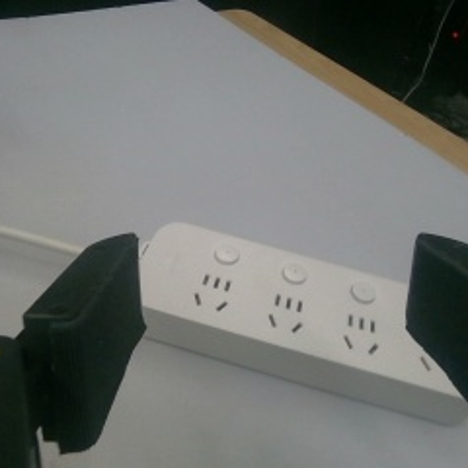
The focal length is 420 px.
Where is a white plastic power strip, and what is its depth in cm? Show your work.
Position in the image: (277, 312)
Edge pixels: (293, 379), (325, 264)
Apparent span = √((325 - 293)² + (379 - 264)²) = 119 px
Physical span ≈ 6.9 cm
Depth = focal length · physical span / apparent span = 420 · 6.9 / 119 = 24.4 cm
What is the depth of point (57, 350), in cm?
6.5
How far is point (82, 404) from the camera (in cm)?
6.8
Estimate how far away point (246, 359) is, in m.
0.229
